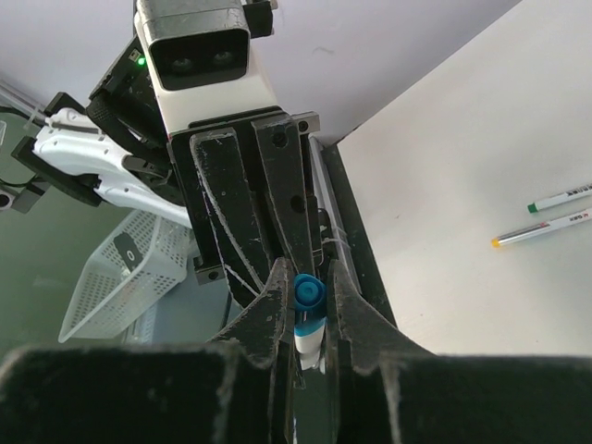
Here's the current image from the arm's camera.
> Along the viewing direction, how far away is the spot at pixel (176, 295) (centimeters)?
82.4 cm
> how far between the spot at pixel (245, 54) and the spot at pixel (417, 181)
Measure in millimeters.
377 mm
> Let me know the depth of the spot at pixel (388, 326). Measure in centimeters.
8.7 cm
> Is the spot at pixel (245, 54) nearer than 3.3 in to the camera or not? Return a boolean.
false
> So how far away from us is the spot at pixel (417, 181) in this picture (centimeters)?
52.1 cm
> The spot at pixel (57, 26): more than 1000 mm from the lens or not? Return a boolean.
false
